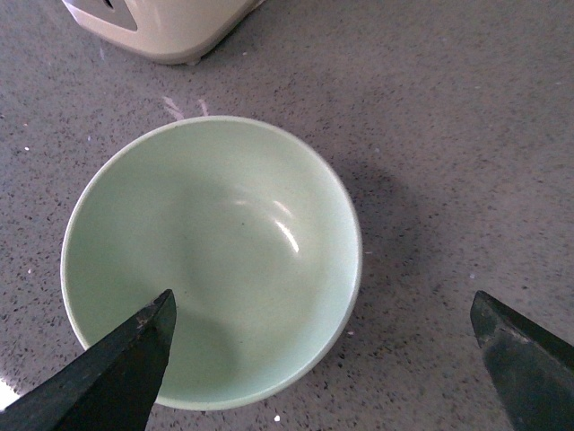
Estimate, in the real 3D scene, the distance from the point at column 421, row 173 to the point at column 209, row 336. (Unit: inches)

7.0 inches

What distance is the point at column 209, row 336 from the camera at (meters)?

0.206 meters

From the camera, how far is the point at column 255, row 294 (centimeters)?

22.6 centimeters

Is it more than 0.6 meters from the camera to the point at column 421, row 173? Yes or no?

no

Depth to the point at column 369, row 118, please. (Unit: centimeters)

27.7 centimeters

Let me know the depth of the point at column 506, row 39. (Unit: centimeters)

29.9 centimeters

